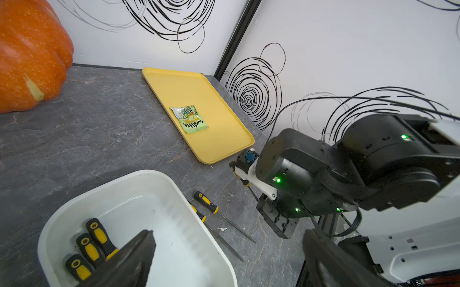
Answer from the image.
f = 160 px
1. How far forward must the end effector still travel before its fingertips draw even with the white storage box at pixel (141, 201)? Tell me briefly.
15.8 centimetres from the fingertips.
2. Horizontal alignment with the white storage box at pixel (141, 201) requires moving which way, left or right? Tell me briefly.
For the white storage box at pixel (141, 201), it's left.
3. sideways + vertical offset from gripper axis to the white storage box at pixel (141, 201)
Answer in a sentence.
It's 16.0 centimetres to the left and 13.2 centimetres down in the gripper's frame.
